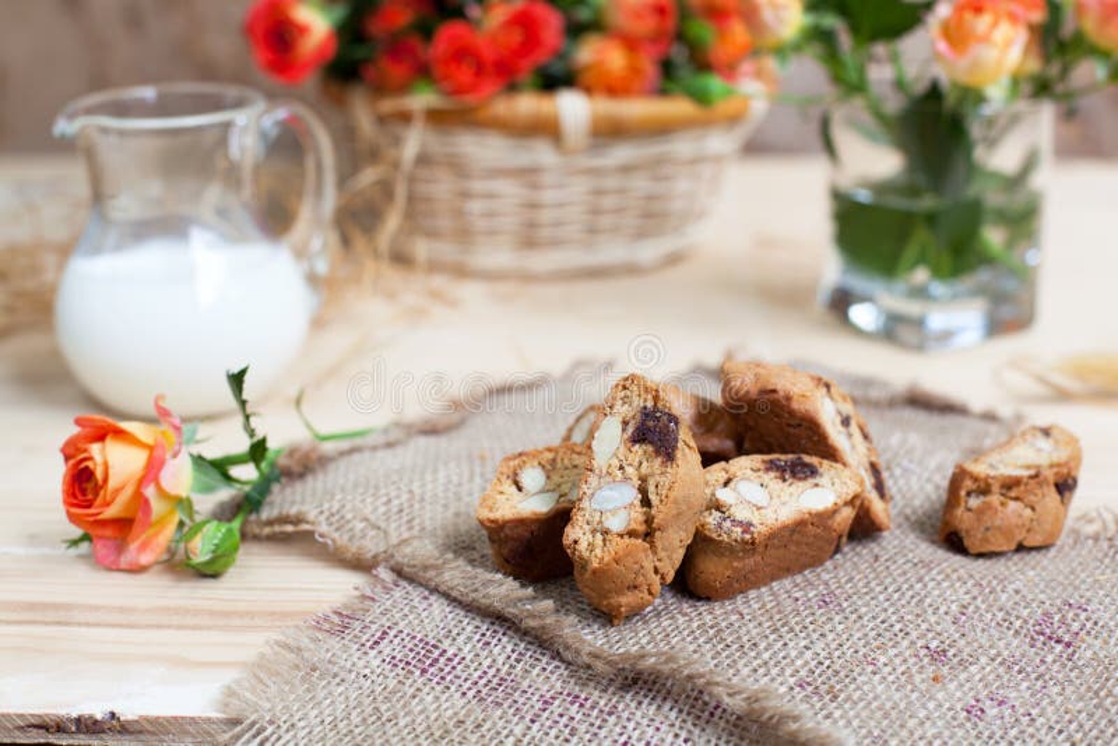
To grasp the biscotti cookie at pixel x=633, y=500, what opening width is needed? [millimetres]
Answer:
42 millimetres.
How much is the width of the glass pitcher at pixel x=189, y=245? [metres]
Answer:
0.101 metres.
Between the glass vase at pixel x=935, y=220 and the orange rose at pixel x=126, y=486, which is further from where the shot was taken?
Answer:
The glass vase.
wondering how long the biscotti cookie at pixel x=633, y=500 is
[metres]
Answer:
0.083 metres.
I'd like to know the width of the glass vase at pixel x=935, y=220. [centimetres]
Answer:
9.8 centimetres.
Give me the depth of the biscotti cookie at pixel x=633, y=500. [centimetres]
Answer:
63.3 centimetres.
